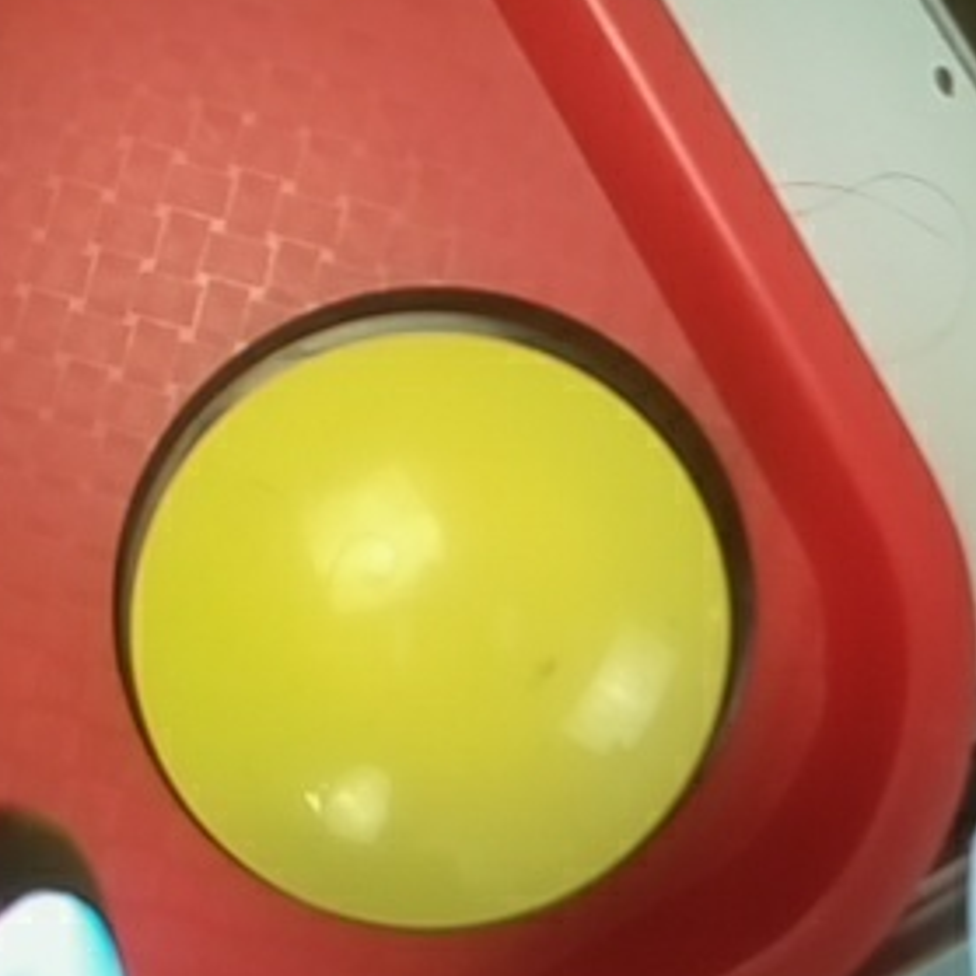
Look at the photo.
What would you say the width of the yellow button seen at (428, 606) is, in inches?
About 2.7 inches
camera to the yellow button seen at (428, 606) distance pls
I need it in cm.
About 12.6 centimeters
